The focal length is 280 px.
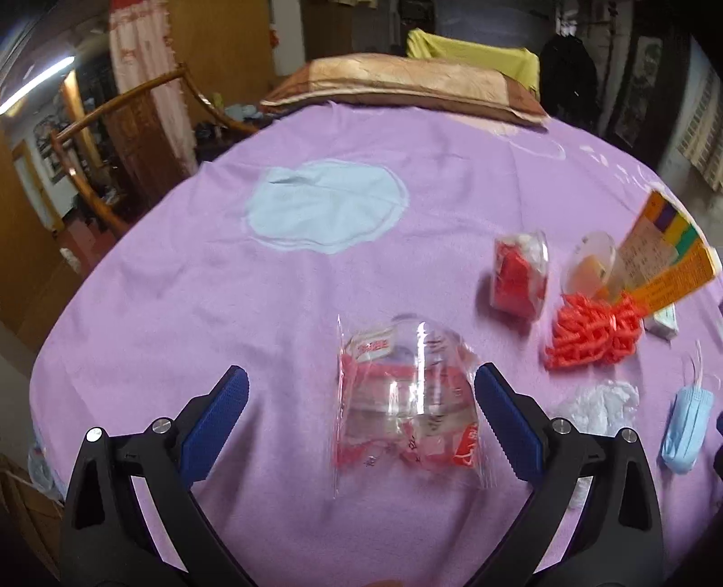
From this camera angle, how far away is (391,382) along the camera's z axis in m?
0.107

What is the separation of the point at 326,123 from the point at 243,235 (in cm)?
27.3

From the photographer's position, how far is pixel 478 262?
0.183 meters

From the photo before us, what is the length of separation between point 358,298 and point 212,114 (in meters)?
0.945

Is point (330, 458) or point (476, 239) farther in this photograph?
point (476, 239)

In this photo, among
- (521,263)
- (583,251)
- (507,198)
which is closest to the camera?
(521,263)

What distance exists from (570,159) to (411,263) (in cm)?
40.2

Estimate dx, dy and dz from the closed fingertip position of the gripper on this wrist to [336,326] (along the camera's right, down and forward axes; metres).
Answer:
(-0.014, -0.014, 0.024)

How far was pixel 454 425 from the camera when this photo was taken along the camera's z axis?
0.097 metres

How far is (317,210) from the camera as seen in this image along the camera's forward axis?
223 mm

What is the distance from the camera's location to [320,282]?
17.5 cm

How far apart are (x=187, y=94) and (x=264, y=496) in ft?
6.587

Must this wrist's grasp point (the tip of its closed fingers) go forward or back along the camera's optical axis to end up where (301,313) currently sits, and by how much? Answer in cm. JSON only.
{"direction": "forward", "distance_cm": 3.0}

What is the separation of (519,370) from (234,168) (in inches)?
13.25

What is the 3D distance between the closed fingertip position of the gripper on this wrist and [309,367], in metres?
0.029

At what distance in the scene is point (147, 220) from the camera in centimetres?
23.0

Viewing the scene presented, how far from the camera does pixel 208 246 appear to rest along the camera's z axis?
0.200 meters

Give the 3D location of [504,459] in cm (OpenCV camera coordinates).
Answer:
(6.8, 8.2, 10.3)

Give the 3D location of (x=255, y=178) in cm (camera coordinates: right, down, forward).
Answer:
(-11.2, -11.6, 26.2)

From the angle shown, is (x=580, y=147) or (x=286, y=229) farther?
(x=580, y=147)

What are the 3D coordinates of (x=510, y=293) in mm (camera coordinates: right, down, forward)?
(81, 2, 139)

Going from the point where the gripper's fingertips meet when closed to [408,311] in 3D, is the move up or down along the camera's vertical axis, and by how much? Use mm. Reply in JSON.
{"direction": "up", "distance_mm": 22}

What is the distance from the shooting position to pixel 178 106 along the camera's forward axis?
111.0cm

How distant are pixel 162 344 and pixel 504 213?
286 mm

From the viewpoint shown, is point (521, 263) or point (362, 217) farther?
point (362, 217)

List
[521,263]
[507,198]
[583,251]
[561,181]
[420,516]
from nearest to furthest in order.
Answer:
1. [420,516]
2. [521,263]
3. [583,251]
4. [507,198]
5. [561,181]

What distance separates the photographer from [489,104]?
1.342 feet
